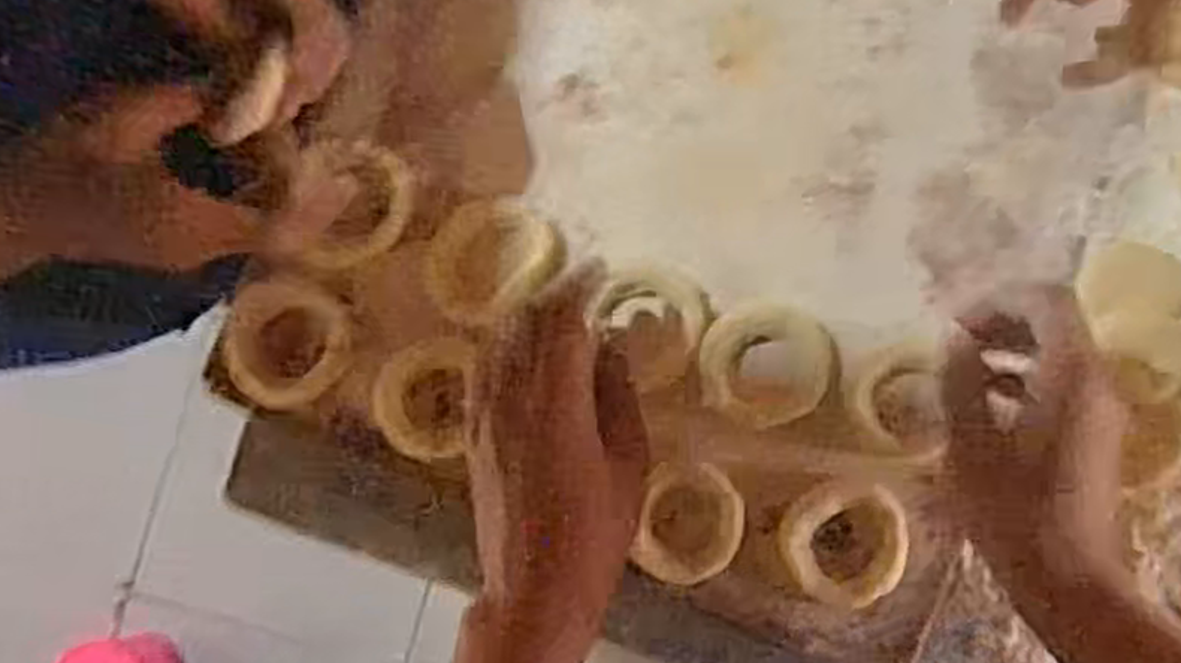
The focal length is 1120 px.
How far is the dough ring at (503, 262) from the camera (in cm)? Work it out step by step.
Endpoints: (433, 303), (545, 216)
Real size ≈ 7.8 cm
Size in the image = sqrt((545 - 433)^2 + (303 - 216)^2) = 142 px
Distance = focal length * real size / size in the image = 1120 * 7.8 / 142 = 61.5 cm
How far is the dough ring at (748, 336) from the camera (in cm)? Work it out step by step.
Endpoints: (697, 360), (838, 360)
Real size ≈ 7.5 cm
Size in the image = 838 - 697 = 141 px
Distance = focal length * real size / size in the image = 1120 * 7.5 / 141 = 59.6 cm
